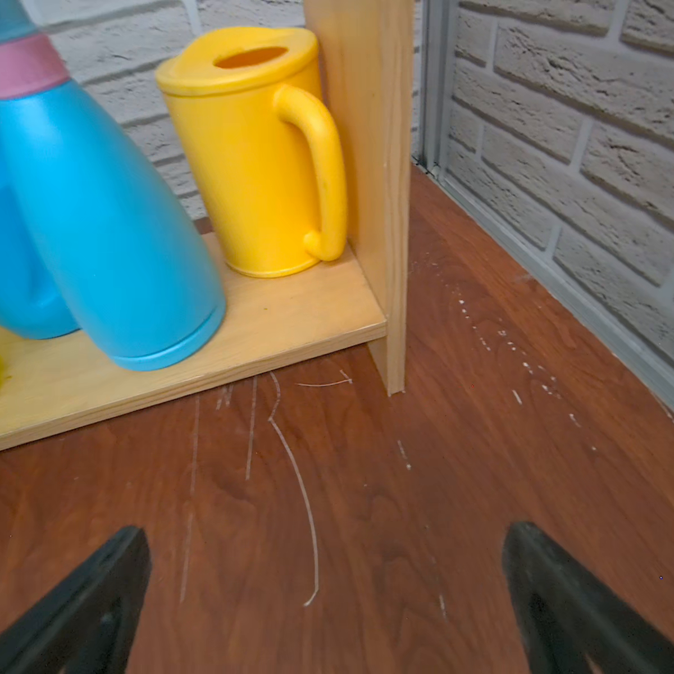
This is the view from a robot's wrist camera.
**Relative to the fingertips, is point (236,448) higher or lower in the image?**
Point (236,448) is higher in the image.

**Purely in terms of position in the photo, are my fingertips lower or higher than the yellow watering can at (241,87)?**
In the photo, the fingertips appear lower than the yellow watering can at (241,87).

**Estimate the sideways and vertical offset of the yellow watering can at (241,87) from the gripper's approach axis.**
It's 0.047 meters left and 0.105 meters up.

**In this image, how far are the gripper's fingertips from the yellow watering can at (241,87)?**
Looks like 0.201 meters.

